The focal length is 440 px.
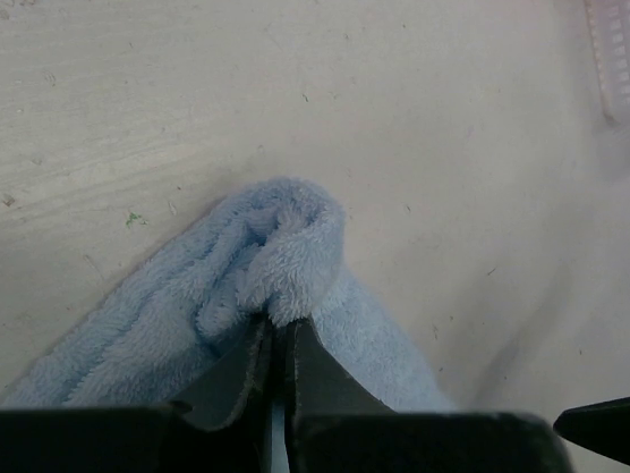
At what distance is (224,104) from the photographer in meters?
0.16

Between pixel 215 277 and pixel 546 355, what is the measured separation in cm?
25.9

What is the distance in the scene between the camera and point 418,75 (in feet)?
0.75

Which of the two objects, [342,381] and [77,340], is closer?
[342,381]

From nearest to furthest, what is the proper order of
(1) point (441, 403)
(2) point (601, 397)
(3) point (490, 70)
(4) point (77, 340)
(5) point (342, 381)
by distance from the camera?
(5) point (342, 381), (4) point (77, 340), (1) point (441, 403), (3) point (490, 70), (2) point (601, 397)

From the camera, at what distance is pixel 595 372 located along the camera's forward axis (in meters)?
0.35

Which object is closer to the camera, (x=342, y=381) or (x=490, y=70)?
(x=342, y=381)

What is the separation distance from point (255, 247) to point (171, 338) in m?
0.04

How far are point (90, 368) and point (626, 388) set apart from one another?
1.468ft

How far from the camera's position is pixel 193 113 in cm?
15.1

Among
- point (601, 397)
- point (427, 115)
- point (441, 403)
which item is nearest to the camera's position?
point (441, 403)

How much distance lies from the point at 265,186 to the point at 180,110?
0.04 metres

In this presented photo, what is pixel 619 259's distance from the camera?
0.40 m

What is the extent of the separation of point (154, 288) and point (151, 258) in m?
0.01

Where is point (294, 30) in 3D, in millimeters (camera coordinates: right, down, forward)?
(-9, -84, 180)

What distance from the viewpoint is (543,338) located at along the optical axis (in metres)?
0.30

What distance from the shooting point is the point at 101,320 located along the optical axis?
127 millimetres

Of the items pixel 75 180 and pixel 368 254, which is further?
pixel 368 254

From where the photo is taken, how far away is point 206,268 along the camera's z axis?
0.462ft

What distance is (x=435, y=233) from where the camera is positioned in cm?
23.1

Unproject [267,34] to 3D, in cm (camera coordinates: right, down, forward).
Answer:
(-1.8, -7.9, 17.2)

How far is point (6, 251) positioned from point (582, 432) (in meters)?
0.23

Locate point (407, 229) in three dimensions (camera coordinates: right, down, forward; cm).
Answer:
(4.5, -0.3, 21.7)
